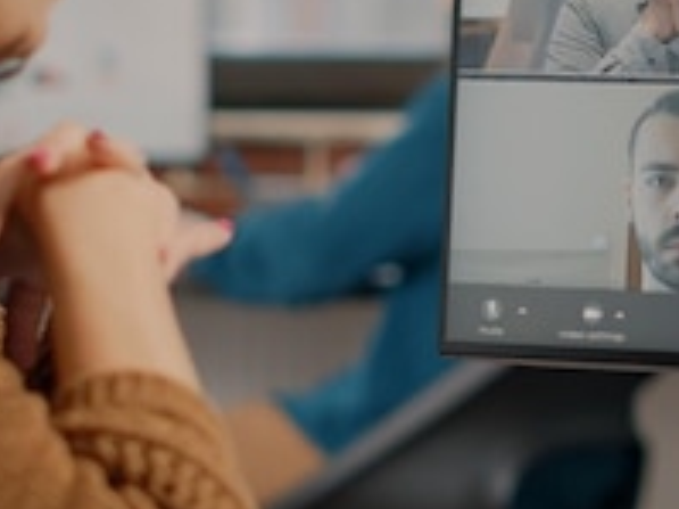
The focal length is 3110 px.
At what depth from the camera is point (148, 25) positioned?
410 centimetres

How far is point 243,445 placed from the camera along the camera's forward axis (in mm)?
3799

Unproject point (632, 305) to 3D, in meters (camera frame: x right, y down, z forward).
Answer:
(0.16, 0.03, 1.68)

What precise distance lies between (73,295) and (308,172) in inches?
124

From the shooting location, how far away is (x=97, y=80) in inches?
161

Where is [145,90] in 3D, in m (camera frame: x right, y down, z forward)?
(-0.25, -0.21, 4.11)

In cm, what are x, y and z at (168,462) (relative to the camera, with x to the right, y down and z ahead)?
(-7, 9, 131)

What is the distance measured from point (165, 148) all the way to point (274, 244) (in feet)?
1.28

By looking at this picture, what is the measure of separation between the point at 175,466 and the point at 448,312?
422 mm

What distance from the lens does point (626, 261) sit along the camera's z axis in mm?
1676

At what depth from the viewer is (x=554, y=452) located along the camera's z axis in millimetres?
3491

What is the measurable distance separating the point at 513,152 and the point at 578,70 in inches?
2.2

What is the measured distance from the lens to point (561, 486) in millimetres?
3562

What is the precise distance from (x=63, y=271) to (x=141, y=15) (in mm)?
2701

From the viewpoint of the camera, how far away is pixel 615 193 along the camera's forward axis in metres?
1.68

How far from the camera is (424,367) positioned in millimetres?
3660

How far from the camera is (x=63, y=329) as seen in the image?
4.58ft

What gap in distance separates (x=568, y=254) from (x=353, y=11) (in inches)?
119
